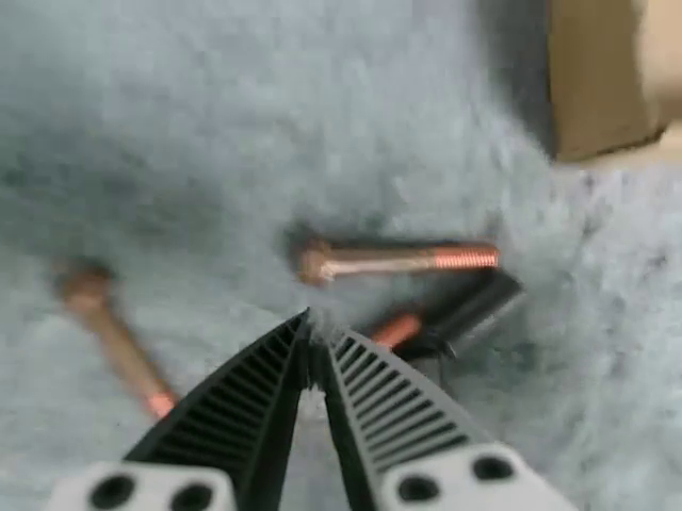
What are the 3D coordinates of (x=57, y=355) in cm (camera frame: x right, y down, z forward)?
(-9.6, 3.4, 16.2)

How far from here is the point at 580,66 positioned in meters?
0.17

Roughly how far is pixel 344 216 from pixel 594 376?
0.370 feet

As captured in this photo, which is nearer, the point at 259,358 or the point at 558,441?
the point at 259,358

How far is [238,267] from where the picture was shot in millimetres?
171

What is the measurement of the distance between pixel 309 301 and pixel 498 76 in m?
0.11

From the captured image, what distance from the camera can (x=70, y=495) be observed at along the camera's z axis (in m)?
0.07

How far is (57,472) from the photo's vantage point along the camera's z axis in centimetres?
16.1

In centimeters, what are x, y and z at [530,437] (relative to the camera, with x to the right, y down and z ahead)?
(7.1, 6.9, 18.1)

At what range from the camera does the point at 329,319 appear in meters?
0.17

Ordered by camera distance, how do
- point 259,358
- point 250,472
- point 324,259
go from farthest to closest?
point 324,259 > point 259,358 > point 250,472

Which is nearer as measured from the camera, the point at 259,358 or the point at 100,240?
the point at 259,358

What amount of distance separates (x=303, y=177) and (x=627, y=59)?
0.362 feet

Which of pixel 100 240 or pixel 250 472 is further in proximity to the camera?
pixel 100 240

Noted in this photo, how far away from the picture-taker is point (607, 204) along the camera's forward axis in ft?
0.62

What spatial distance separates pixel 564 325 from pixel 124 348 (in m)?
0.16

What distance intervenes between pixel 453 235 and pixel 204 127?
9.9cm

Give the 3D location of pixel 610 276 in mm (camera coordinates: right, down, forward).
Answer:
(104, 9, 186)

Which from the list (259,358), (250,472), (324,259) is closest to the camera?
(250,472)

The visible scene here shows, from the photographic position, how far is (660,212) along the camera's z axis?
19.1cm

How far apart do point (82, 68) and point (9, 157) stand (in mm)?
39

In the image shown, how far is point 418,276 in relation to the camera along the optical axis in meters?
0.18

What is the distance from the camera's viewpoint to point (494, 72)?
0.19 meters
